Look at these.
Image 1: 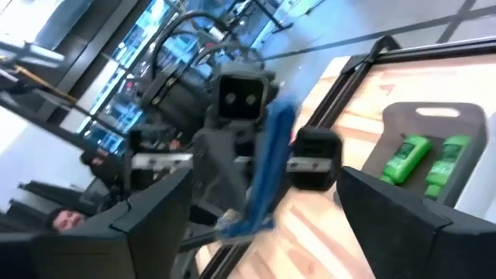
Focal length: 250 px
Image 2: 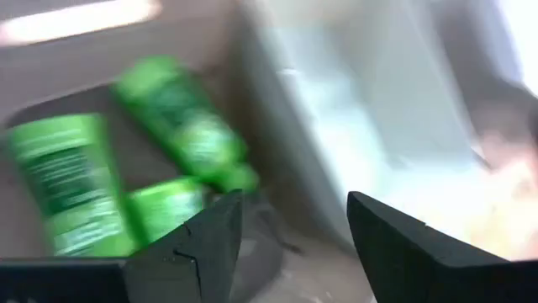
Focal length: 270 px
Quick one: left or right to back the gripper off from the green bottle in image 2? right
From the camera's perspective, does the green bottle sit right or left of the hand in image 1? right
